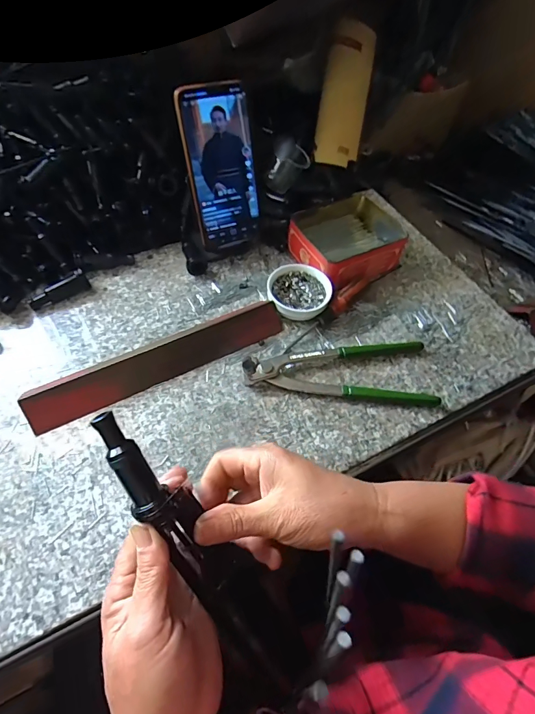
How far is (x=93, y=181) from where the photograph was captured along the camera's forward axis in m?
0.46

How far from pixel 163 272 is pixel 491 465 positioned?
779 mm

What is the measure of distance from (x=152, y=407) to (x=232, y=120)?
1.026ft

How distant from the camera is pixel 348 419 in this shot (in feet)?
1.25

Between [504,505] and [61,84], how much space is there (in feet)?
2.03

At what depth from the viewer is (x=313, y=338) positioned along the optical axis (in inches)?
17.17

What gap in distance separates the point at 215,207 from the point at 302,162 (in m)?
0.16

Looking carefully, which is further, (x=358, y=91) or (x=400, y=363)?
(x=358, y=91)

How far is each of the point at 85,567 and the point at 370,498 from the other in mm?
221

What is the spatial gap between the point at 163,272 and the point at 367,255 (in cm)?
25.1

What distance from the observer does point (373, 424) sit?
0.38m

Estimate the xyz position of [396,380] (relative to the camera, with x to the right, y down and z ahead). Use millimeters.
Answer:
(137, 24, 414)

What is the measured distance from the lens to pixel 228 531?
0.25 metres

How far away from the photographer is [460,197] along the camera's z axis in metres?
0.62

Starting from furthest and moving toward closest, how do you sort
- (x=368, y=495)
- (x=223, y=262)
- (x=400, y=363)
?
(x=223, y=262) > (x=400, y=363) > (x=368, y=495)

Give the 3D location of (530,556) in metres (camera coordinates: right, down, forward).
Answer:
(0.182, 0.138, 0.269)

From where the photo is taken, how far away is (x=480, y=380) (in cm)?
41.9

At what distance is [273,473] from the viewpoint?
26.7 centimetres

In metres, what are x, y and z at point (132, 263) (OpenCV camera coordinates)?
(-0.168, -0.116, 0.485)

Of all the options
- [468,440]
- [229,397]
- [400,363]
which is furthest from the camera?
[468,440]

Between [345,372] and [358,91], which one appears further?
[358,91]

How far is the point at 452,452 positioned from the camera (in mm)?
844
